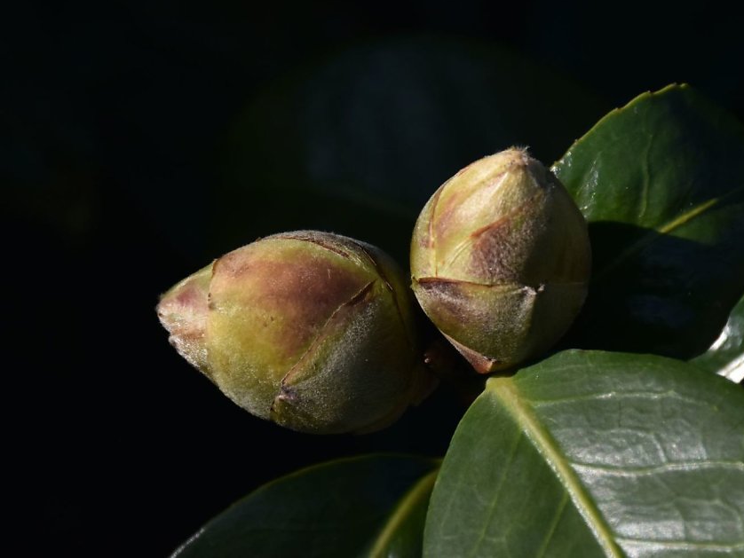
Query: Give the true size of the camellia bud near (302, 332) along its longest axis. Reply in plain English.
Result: It's about 2.5 centimeters long.
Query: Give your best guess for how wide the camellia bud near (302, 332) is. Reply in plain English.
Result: I'd put it at 1.8 centimeters.
